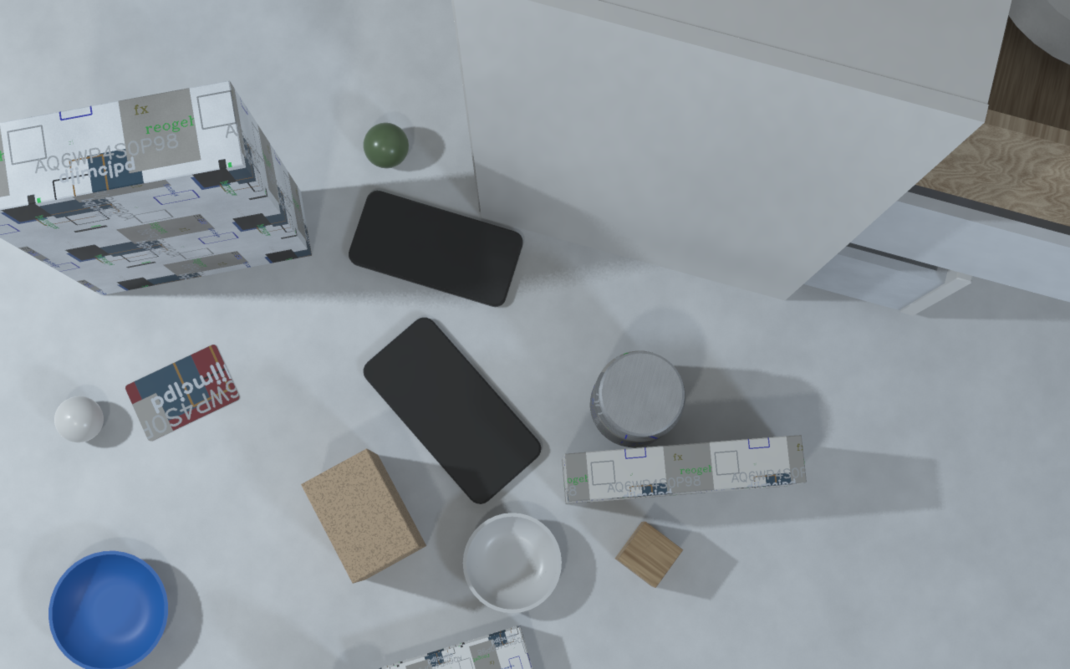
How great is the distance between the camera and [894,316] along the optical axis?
1155 mm

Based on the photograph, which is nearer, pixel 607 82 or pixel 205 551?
pixel 607 82

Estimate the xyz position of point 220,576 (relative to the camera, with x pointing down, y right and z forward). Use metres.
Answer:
(0.205, -0.267, 1.115)

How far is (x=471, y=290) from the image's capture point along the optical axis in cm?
114.6

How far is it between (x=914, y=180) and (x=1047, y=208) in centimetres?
9.7

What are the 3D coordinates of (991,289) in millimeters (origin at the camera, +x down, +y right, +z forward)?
(-39, 402, 1159)

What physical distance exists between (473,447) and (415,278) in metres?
0.156

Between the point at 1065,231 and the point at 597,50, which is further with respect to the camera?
the point at 1065,231

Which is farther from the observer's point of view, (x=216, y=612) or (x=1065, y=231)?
(x=216, y=612)

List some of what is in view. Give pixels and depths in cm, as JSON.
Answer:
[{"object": "ball", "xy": [385, 145], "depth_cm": 113.3}]

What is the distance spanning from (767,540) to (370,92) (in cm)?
52.7

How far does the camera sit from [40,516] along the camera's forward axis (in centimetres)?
112.1

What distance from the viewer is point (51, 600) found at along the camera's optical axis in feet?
3.559

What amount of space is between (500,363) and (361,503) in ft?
0.606

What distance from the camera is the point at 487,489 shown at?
1120 millimetres

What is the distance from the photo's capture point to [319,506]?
1040mm

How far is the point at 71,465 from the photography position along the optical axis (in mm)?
1128

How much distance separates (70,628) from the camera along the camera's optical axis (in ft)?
3.592
